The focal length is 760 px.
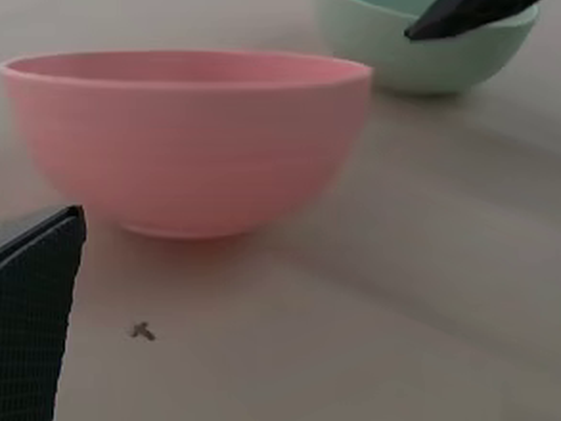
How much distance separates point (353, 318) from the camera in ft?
0.85

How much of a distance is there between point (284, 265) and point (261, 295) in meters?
0.02

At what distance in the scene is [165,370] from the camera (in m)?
0.23

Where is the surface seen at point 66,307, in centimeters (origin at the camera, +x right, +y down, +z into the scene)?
(-2.7, 1.2, 9.6)

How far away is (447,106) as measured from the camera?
413mm

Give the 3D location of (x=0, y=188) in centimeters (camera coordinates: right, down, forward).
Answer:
(-11.0, -0.9, 29.7)

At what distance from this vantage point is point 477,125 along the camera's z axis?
396 millimetres

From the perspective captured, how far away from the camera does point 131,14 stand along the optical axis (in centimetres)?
47.6

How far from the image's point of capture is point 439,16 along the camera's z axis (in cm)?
29.0

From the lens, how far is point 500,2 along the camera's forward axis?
0.28 metres

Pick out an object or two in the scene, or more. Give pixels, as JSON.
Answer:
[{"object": "green bowl", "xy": [427, 66]}, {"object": "pink bowl", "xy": [186, 134]}]

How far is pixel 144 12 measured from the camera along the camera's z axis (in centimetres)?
48.2
